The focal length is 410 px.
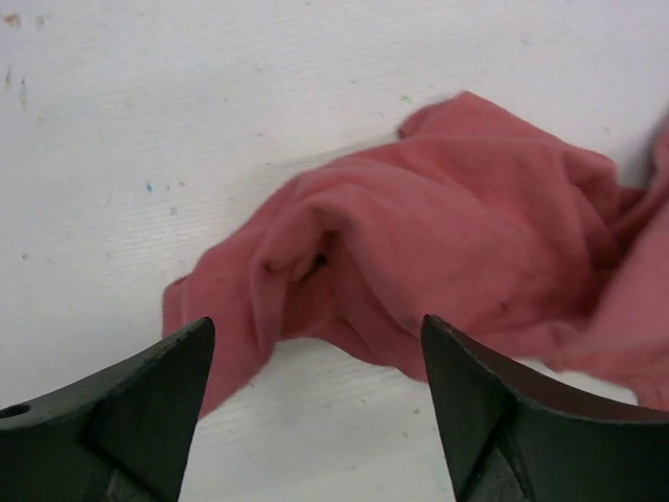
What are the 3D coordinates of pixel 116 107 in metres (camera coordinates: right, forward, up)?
(-0.126, 0.226, 0.082)

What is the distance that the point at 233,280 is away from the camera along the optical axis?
0.188m

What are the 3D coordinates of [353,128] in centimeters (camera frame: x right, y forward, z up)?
(0.7, 23.9, 7.4)

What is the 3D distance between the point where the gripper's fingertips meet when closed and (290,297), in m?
0.062

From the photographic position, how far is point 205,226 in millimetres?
230

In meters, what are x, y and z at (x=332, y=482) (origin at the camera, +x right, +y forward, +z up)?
(-0.005, 0.237, -0.134)

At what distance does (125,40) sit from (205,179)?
90 millimetres

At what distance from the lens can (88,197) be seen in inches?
8.82

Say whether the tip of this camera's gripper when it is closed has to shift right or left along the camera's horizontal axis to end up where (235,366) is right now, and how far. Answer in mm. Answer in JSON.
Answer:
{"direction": "left", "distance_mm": 41}

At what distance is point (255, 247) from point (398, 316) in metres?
0.072

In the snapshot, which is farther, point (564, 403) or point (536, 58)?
point (536, 58)

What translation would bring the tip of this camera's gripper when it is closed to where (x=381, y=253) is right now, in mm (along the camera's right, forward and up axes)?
(25, 24, 25)

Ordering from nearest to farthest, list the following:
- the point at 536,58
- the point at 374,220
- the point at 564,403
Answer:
the point at 564,403 < the point at 374,220 < the point at 536,58

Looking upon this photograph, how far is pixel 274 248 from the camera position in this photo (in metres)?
0.178

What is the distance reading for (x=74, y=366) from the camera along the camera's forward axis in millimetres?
223

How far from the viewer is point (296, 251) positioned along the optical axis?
184mm

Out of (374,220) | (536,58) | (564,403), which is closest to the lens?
(564,403)

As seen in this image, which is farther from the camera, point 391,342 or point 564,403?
point 391,342

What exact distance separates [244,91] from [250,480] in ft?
0.733

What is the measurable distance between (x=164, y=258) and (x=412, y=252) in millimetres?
140

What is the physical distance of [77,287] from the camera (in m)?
0.223

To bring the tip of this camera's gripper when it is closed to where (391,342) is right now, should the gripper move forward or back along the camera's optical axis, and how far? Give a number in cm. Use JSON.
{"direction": "forward", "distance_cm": 4.4}

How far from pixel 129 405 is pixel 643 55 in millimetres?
334

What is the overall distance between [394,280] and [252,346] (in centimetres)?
7.3

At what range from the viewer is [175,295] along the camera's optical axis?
217mm

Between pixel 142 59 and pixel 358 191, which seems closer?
pixel 358 191

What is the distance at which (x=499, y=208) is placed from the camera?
208mm
